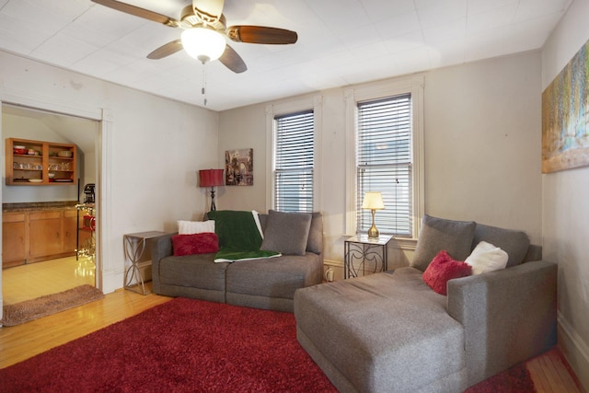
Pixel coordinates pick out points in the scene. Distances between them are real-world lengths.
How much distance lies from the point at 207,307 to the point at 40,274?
292 centimetres

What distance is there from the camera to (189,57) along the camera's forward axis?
104 inches

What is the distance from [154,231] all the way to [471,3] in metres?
3.91

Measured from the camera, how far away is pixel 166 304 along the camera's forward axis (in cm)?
288

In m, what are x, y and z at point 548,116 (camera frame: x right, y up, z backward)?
(2.04, 0.64, -2.25)

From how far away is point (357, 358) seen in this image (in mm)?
1411

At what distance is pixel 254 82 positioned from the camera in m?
3.28

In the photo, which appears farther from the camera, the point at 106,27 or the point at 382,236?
the point at 382,236

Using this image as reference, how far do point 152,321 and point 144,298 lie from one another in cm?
73

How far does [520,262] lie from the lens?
7.09 ft

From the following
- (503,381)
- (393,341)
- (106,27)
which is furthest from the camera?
(106,27)

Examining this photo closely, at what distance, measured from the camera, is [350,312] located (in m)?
1.70

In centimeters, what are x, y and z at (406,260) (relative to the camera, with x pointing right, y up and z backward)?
(123, -71, -308)

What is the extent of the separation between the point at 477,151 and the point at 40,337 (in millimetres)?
4215

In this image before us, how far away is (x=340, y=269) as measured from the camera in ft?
11.4

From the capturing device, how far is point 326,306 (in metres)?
1.82

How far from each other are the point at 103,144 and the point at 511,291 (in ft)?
13.1

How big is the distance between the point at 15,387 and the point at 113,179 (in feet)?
6.99

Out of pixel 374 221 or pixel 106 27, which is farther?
pixel 374 221

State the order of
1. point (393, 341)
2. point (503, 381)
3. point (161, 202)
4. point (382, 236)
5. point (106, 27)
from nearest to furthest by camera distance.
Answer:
point (393, 341) < point (503, 381) < point (106, 27) < point (382, 236) < point (161, 202)

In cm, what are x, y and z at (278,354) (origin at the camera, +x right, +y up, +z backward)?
(-11, -112, -199)

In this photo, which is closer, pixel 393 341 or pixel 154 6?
pixel 393 341

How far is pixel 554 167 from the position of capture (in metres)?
2.12
